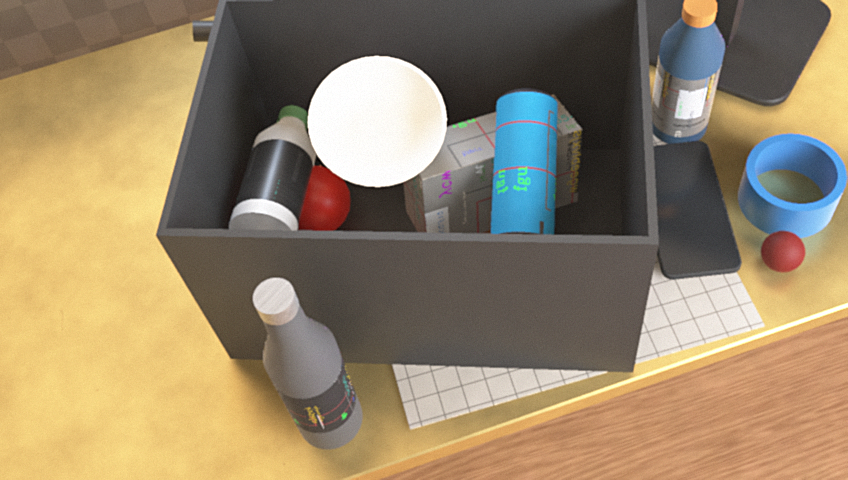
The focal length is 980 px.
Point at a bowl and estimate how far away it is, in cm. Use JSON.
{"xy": [377, 121], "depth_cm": 86.2}
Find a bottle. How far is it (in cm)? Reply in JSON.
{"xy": [307, 368], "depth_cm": 75.6}
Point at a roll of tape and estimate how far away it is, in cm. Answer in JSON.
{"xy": [800, 161], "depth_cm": 97.8}
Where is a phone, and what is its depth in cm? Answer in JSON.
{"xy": [692, 214], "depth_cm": 96.5}
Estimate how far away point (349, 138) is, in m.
0.86
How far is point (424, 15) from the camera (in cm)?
88.2
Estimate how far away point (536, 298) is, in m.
0.79
